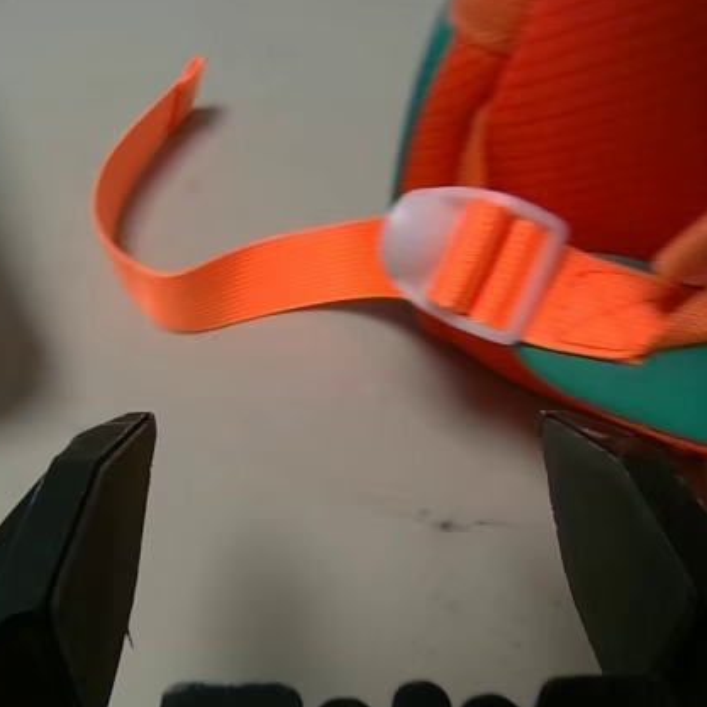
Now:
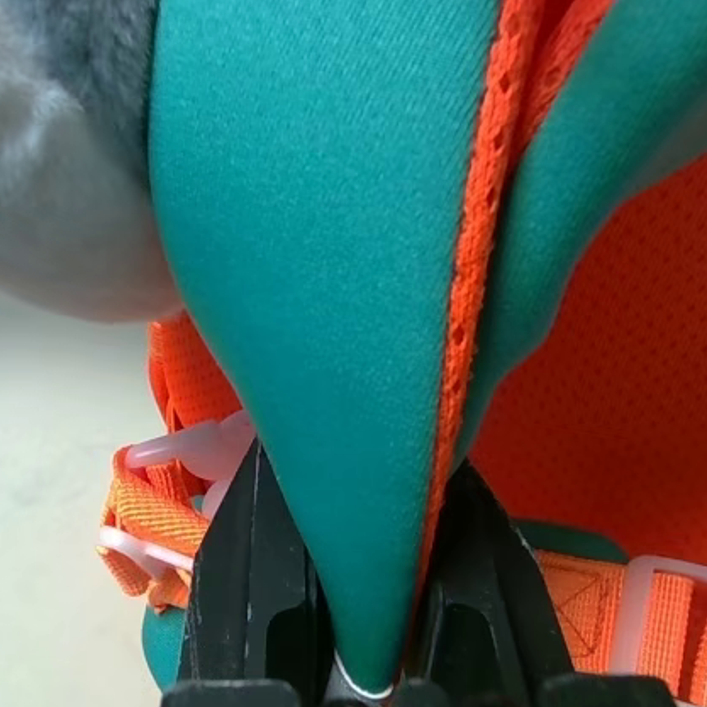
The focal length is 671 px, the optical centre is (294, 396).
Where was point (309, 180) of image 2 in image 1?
out of view
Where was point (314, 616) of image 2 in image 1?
moved
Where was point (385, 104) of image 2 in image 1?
out of view
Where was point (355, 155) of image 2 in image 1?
out of view
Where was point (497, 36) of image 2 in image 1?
out of view
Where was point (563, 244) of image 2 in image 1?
out of view
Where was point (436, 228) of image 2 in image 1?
out of view
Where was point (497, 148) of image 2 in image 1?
out of view
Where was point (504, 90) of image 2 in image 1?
out of view
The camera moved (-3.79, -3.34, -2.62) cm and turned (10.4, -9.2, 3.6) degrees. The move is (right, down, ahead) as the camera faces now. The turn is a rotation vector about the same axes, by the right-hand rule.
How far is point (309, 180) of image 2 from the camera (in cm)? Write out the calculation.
Match in image 1: out of view, so can't triangulate
Depth by eye ≈ 6.6 cm
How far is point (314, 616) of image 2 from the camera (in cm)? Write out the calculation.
Match in image 1: it moved, so can't triangulate
Depth by eye ≈ 7.9 cm
